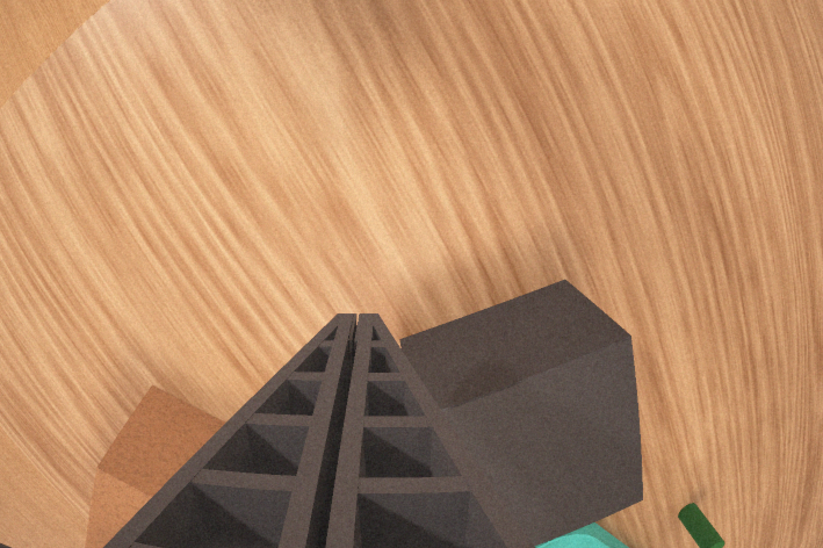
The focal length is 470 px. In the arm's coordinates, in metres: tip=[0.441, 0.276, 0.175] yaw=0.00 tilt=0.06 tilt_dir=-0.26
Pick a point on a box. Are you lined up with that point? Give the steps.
Box: pixel (541, 405)
Going straight down, the gripper lands at: (361, 245)
Offset right in the image: about 0.075 m
Offset up in the image: about -0.051 m
Image right, in the arm's axes = (cos(yaw), sin(yaw)) = (cos(0.00), sin(0.00)) = (1.000, 0.000)
Image up, in the arm's axes = (-sin(yaw), cos(yaw)) = (0.000, 1.000)
Move = offset right * image right + offset up * image up = 0.075 * (1.000, 0.000) + (-0.051) * (0.000, 1.000) = (0.075, -0.051) m
Goal = tip + move = (0.441, 0.276) + (0.075, -0.051) = (0.516, 0.225) m
Length of the move = sqrt(0.075^2 + (-0.051)^2) = 0.091 m
Lined up (within 0.02 m)? 0.091 >= 0.02, so no
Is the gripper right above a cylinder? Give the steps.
Cylinder: pixel (701, 530)
Going straight down, the gripper lands at: (361, 245)
Offset right in the image: about 0.278 m
Offset up in the image: about -0.245 m
Image right, in the arm's axes = (cos(yaw), sin(yaw)) = (cos(0.00), sin(0.00)) = (1.000, 0.000)
Image up, in the arm's axes = (-sin(yaw), cos(yaw)) = (0.000, 1.000)
Move = offset right * image right + offset up * image up = 0.278 * (1.000, 0.000) + (-0.245) * (0.000, 1.000) = (0.278, -0.245) m
Goal = tip + move = (0.441, 0.276) + (0.278, -0.245) = (0.719, 0.031) m
Length of the move = sqrt(0.278^2 + (-0.245)^2) = 0.371 m
Lined up (within 0.02 m)? 0.371 >= 0.02, so no
